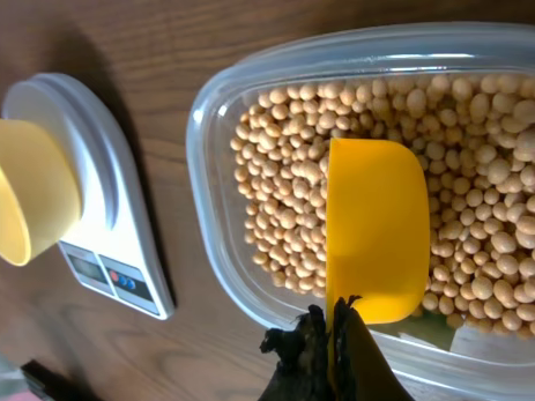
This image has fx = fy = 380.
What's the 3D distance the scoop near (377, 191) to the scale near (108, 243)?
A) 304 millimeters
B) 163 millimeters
A) 304 millimeters
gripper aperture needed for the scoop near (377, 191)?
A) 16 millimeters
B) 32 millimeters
B) 32 millimeters
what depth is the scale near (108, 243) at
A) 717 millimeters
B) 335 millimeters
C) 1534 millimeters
B) 335 millimeters
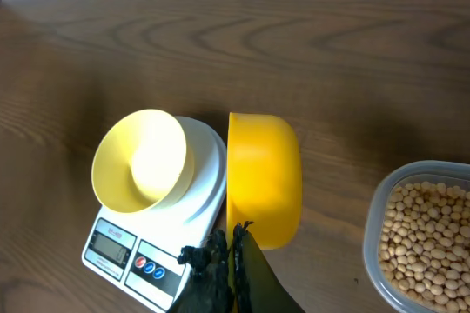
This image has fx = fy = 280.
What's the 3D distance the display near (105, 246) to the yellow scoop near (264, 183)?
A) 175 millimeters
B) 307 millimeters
B) 307 millimeters
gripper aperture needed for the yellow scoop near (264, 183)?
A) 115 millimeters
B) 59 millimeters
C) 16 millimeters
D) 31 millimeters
D) 31 millimeters
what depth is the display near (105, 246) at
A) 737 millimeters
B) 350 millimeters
B) 350 millimeters
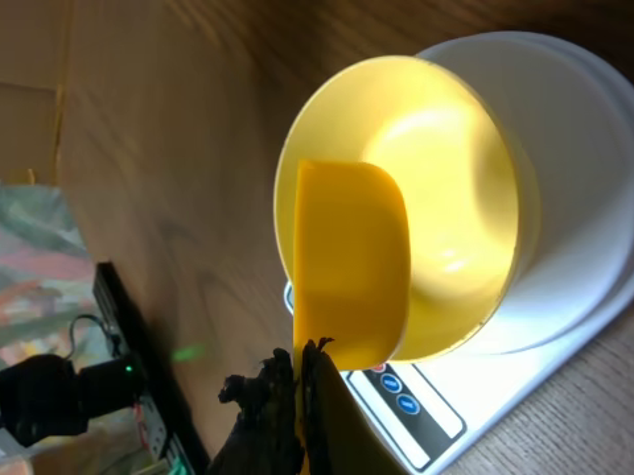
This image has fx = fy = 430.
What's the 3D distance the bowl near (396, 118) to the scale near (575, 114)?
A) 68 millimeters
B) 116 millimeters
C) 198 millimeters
A) 68 millimeters
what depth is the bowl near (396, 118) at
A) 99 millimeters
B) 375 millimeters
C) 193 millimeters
C) 193 millimeters
